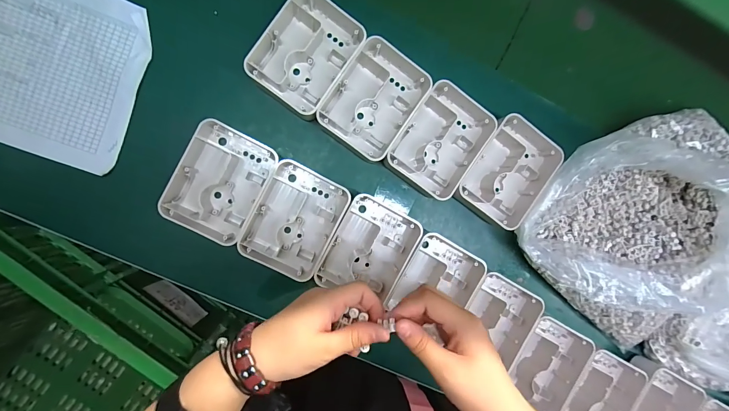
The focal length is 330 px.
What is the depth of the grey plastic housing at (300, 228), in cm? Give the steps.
Edge pixels: (317, 173), (270, 268)
Physical size ~ 13.4 cm
Apparent size = sqrt((317 - 270)**2 + (268 - 173)**2) = 106 px
Depth = focal length * physical size / apparent size = 330 * 13.4 / 106 = 41.7 cm
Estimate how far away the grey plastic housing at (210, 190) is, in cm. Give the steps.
Edge pixels: (241, 132), (191, 230)
Physical size ~ 13.4 cm
Apparent size = sqrt((241 - 191)**2 + (230 - 132)**2) = 110 px
Depth = focal length * physical size / apparent size = 330 * 13.4 / 110 = 40.2 cm
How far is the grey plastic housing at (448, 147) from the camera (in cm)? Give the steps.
Edge pixels: (472, 98), (413, 182)
Physical size ~ 13.4 cm
Apparent size = sqrt((472 - 413)**2 + (182 - 98)**2) = 103 px
Depth = focal length * physical size / apparent size = 330 * 13.4 / 103 = 42.9 cm
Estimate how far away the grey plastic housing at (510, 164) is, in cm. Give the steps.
Edge pixels: (538, 130), (480, 214)
Physical size ~ 13.8 cm
Apparent size = sqrt((538 - 480)**2 + (214 - 130)**2) = 102 px
Depth = focal length * physical size / apparent size = 330 * 13.8 / 102 = 44.6 cm
